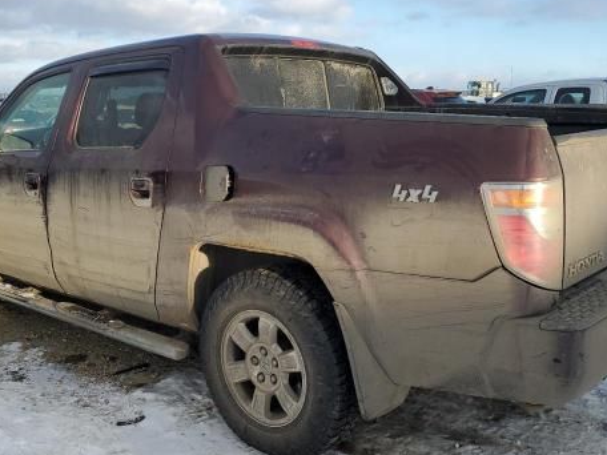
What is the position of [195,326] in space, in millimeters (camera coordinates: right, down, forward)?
(-550, 502, 3426)

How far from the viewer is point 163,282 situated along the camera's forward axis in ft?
11.2

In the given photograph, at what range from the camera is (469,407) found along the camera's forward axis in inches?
142

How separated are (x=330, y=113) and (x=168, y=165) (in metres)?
0.95

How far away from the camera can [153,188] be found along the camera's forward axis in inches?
131

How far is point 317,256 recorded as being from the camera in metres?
2.74

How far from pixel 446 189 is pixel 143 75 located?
75.4 inches

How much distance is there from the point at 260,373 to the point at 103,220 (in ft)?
4.11

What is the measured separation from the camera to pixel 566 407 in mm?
3572

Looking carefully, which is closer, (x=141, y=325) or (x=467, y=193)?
(x=467, y=193)

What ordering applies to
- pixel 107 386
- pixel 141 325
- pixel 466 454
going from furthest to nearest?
pixel 141 325
pixel 107 386
pixel 466 454

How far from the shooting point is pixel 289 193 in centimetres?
281

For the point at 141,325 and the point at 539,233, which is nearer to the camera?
the point at 539,233

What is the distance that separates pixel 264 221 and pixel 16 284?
3092 millimetres

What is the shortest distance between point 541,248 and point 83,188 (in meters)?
2.47

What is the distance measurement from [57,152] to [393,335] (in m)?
2.39

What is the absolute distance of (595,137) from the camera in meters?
2.68

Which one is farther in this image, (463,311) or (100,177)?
(100,177)

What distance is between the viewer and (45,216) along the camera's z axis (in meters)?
4.04

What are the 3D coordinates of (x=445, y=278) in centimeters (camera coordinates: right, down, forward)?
(52, 19, 248)

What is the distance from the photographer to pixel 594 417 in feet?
11.4

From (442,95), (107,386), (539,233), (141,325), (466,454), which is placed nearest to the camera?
(539,233)

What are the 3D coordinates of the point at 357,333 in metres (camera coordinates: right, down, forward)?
(0.22, 0.42, 2.72)
